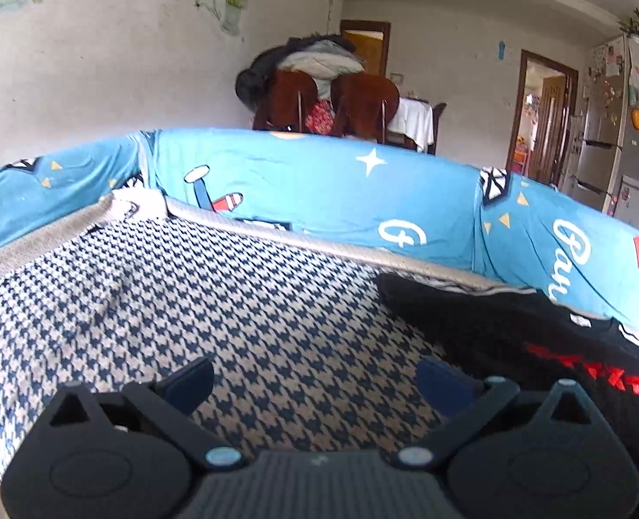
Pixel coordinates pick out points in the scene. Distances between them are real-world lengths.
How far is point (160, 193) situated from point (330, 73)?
1252mm

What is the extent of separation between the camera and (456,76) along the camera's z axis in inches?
133.23

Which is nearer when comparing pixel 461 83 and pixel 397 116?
pixel 397 116

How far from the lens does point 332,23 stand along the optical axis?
8.331ft

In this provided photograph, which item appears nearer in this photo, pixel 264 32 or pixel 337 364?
pixel 337 364

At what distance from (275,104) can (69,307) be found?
157.7 cm

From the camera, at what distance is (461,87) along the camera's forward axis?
3.417 m

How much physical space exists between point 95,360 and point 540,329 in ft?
1.732

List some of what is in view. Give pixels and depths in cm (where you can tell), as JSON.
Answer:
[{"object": "fridge", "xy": [618, 158]}, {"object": "houndstooth-covered seat", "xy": [225, 315], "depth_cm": 36.0}, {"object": "blue cartoon-print cover", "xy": [334, 193], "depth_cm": 54.2}]

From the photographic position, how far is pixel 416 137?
1.831 meters

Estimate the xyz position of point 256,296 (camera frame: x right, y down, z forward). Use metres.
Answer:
(-0.079, 0.046, 0.400)

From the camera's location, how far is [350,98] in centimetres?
154.7

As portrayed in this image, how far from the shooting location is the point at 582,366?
292 mm

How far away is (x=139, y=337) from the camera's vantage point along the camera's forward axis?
30.6cm

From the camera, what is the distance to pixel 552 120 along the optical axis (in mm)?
3390

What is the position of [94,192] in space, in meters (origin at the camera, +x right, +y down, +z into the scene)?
(-0.450, -0.143, 0.529)

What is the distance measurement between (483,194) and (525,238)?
99 millimetres

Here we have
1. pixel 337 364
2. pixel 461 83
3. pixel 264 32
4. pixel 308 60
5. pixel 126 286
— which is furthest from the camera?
pixel 461 83
